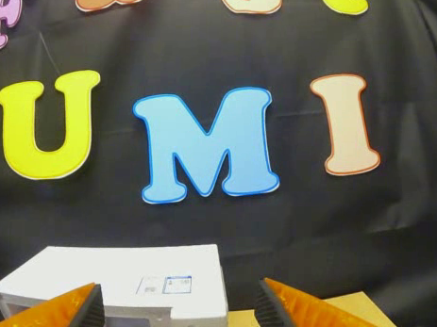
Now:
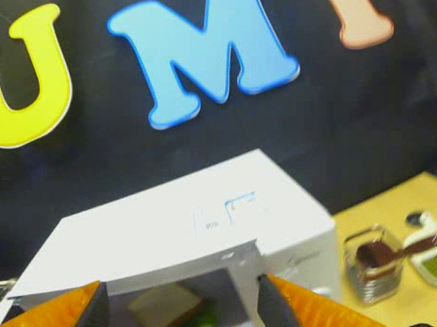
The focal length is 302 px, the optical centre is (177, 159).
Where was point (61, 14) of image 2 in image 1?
[100, 83]
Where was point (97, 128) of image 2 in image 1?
[101, 185]
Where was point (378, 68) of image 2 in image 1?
[353, 195]
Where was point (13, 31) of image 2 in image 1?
[58, 83]
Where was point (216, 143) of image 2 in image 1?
[189, 227]
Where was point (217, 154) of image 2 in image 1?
[186, 236]
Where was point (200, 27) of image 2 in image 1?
[206, 130]
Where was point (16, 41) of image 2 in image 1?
[58, 93]
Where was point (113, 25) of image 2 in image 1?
[137, 108]
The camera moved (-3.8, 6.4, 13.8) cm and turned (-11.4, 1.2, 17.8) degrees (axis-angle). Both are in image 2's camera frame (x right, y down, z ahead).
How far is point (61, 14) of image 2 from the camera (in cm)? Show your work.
Same point in image 1: (100, 83)
Lens distortion: too large to triangulate
Estimated depth ≈ 54.4 cm
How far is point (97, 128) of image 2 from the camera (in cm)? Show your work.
Same point in image 1: (101, 185)
Lens distortion: too large to triangulate
Estimated depth ≈ 60.2 cm
